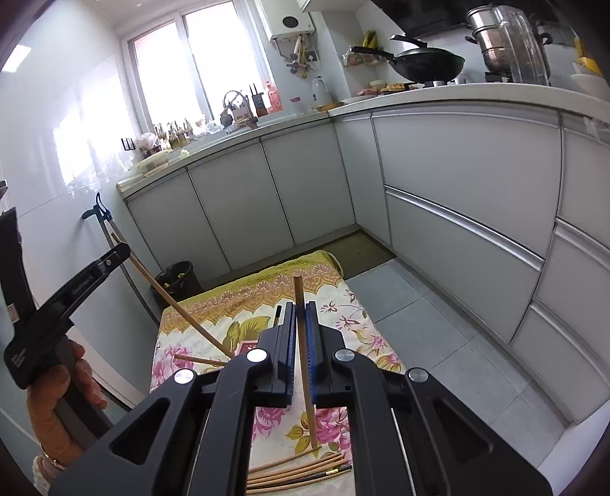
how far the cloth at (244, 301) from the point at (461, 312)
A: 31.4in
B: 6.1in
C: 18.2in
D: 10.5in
A: 31.4in
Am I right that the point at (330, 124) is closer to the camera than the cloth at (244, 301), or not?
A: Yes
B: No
B: No
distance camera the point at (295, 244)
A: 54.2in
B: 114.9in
A: 54.2in
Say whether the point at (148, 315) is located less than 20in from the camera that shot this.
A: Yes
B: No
B: No
